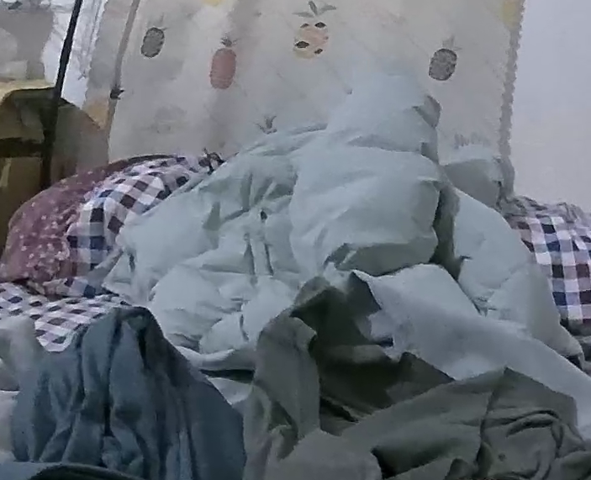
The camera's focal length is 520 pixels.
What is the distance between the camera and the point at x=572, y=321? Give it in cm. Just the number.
76.6
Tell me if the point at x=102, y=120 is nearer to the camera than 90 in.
Yes.
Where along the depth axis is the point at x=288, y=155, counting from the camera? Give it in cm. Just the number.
82.2
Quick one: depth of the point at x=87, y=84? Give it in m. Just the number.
1.461
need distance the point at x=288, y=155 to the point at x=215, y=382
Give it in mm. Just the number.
410
